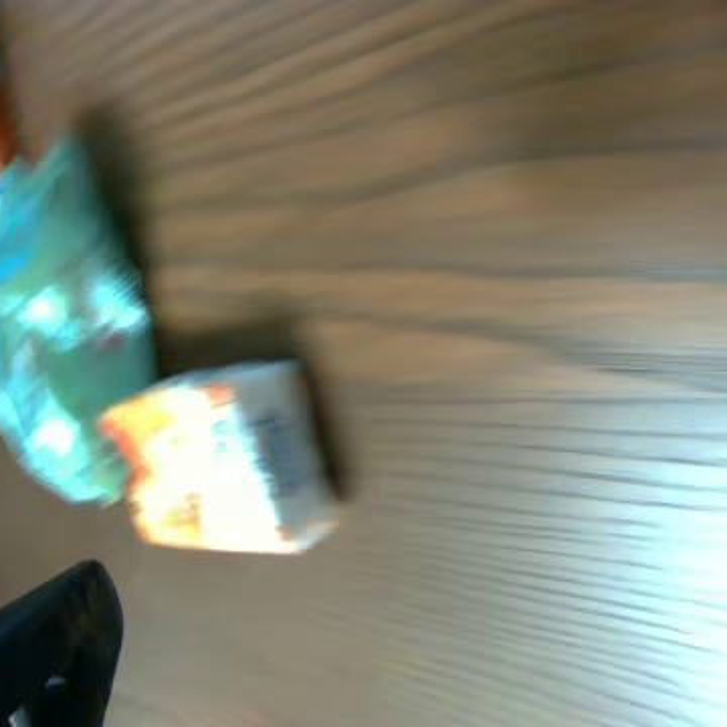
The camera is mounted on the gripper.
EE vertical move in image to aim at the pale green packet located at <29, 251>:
Up
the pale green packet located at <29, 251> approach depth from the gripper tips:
112 millimeters
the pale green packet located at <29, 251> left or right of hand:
Left
